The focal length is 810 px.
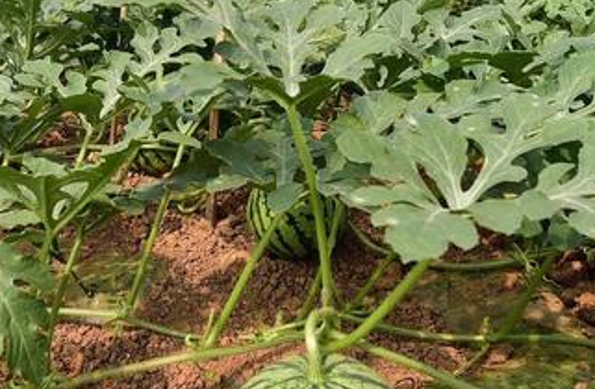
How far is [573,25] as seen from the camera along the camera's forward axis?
239cm

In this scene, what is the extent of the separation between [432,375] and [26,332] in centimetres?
74

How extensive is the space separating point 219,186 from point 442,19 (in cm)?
77

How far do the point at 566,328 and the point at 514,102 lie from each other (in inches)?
33.6

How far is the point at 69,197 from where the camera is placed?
4.78 ft

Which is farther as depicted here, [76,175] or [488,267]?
[488,267]

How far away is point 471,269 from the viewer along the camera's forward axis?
2154 millimetres

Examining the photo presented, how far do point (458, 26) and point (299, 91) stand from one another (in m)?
0.73

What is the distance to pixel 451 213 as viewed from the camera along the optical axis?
1.10 meters

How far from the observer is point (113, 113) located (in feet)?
6.45

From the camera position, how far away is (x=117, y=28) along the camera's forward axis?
8.46 feet

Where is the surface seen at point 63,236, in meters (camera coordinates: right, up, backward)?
(-0.69, -0.12, -2.33)

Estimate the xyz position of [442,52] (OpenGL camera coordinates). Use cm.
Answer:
(33, 32, -186)

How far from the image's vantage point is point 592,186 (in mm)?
1191

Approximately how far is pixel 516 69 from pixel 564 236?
1.40 feet

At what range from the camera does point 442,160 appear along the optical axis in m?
1.25

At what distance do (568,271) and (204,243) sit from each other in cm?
97

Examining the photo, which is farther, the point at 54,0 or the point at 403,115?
the point at 54,0

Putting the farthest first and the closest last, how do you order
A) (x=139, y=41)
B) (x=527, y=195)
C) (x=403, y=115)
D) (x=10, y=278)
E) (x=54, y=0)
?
(x=54, y=0), (x=139, y=41), (x=403, y=115), (x=10, y=278), (x=527, y=195)

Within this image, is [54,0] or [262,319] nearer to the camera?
[262,319]

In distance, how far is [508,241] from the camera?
7.53 feet

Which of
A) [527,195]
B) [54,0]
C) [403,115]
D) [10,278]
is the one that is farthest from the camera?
[54,0]

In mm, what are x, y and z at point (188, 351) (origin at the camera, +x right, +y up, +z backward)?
(-234, -331, -1721)
